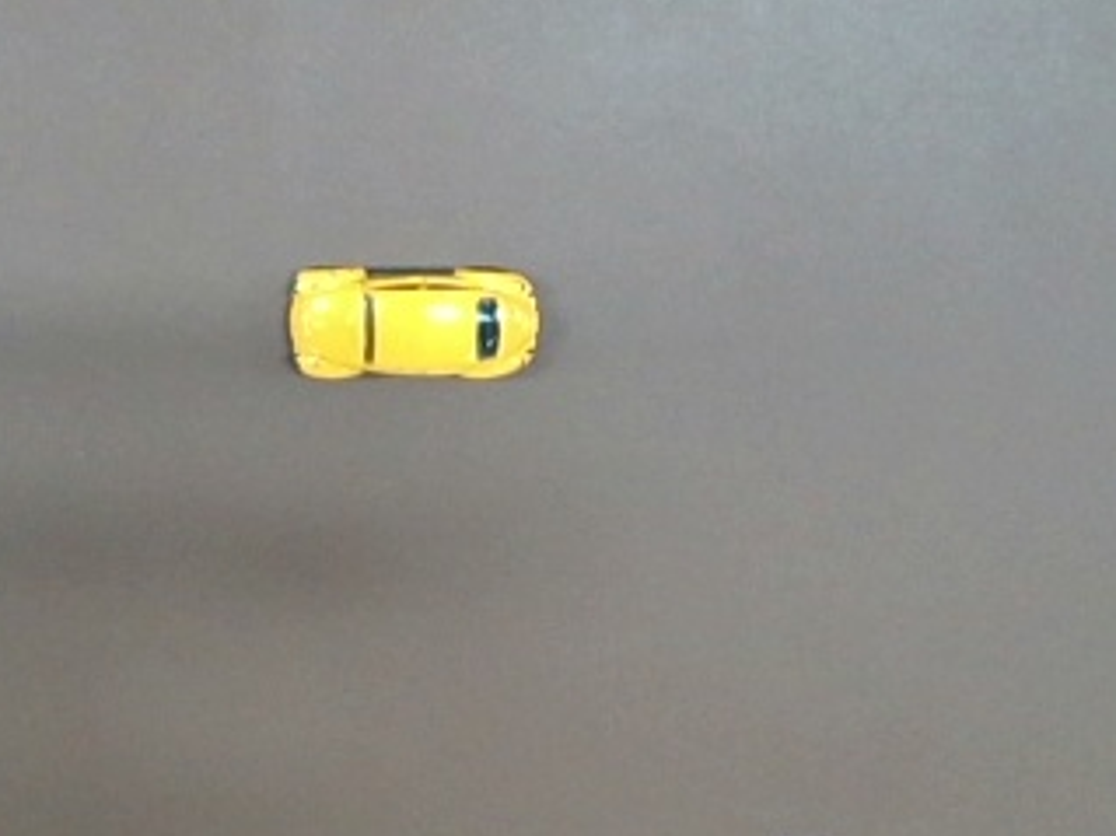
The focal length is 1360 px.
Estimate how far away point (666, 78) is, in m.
0.57
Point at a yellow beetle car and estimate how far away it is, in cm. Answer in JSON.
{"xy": [411, 323], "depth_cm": 55.9}
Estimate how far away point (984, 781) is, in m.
0.61
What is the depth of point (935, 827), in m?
0.62
